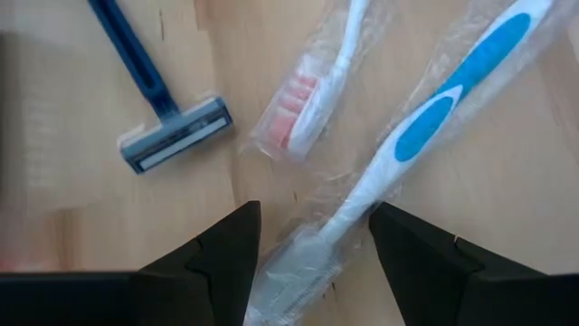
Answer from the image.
What's the along-axis gap between the gripper tips and the blue razor at column 159, row 114? -> 1.6 cm
From fingertips to the wrapped toothbrush at column 397, row 172, what's the distance? -> 3.2 cm
What left-right and up-down translation of the end effector aligns it with the blue razor at column 159, row 114, leaving depth alone? -> left by 6.1 cm and up by 3.5 cm
what's the in-plane offset to the pink-and-white toothbrush at column 316, row 91 from the tool tip's line -> left by 0.1 cm and up by 4.4 cm
How much does the wrist need to advance for the fingertips to be even with the pink-and-white toothbrush at column 316, row 91? -> 1.6 cm
